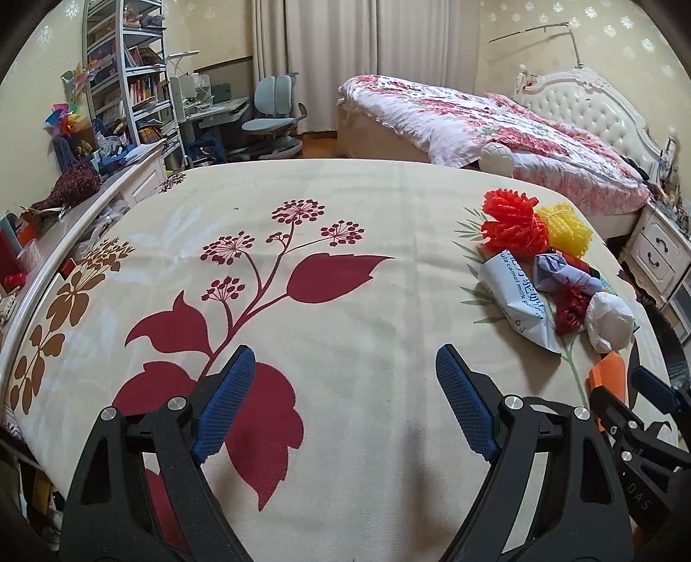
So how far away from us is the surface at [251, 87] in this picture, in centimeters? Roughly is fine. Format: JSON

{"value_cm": 204}

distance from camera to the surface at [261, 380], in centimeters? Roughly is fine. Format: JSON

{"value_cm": 14}

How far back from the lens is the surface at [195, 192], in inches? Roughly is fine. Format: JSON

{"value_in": 13}

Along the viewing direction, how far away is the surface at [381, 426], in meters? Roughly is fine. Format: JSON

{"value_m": 0.12}

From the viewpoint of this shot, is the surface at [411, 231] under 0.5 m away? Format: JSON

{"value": true}

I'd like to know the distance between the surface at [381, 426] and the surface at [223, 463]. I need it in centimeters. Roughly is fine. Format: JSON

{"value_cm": 9}

